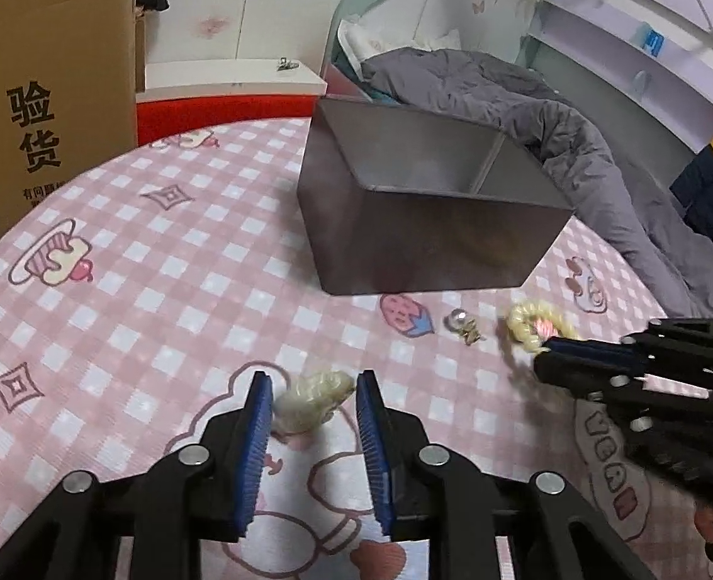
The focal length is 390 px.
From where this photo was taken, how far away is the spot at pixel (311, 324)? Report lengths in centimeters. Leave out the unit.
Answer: 18.2
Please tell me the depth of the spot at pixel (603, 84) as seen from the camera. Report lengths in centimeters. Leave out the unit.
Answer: 142.5
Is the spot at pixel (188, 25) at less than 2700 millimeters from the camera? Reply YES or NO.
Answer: YES
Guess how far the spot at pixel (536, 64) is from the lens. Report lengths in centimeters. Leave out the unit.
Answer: 176.5
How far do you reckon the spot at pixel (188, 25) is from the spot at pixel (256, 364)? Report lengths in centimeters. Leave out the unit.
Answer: 146.7
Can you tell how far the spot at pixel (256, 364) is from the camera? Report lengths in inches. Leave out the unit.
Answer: 6.3
